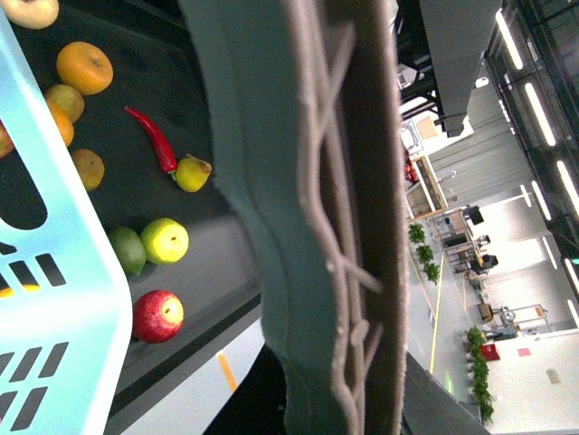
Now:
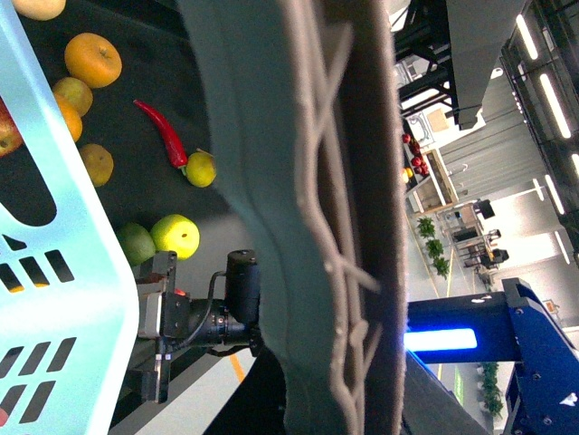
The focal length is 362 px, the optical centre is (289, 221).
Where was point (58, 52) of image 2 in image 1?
[50, 60]
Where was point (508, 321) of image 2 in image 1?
moved
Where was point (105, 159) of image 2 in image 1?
[96, 164]
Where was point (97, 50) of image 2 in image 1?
[89, 58]
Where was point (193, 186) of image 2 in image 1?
[182, 191]
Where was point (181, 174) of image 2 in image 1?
[171, 179]
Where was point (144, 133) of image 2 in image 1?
[134, 139]
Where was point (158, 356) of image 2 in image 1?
moved
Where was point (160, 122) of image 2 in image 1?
[150, 128]
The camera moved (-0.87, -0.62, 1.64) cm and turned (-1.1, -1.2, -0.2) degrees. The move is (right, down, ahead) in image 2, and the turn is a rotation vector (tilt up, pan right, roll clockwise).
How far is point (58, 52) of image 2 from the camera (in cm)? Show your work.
Same point in image 1: (50, 60)
Lens distortion: small
Corrected for the turn = (50, 60) rotated by (1.1, 1.2, 0.2) degrees = (59, 53)
Parallax in x = 59 - 58 = 1 px, too small to triangulate
Depth ≈ 55.9 cm
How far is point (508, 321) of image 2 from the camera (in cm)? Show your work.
Same point in image 1: it moved, so can't triangulate
Depth ≈ 28.5 cm
